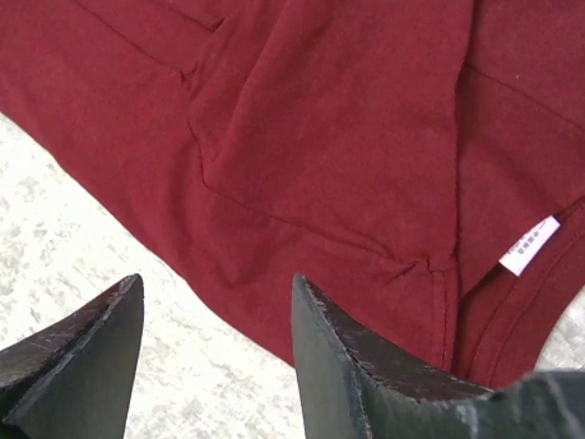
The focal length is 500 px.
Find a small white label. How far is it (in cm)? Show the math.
Position in the image: (528, 244)
Edge pixels: (506, 270), (556, 220)
Size in pixels = √((556 − 506)² + (270 − 220)²) = 71 px
Real size ≈ 3.1 cm
Distance from the camera = focal length × real size ÷ size in pixels = 500 × 3.1 ÷ 71 = 21.8 cm
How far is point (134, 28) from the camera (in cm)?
34.9
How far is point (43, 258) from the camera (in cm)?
39.1
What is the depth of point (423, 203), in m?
0.25
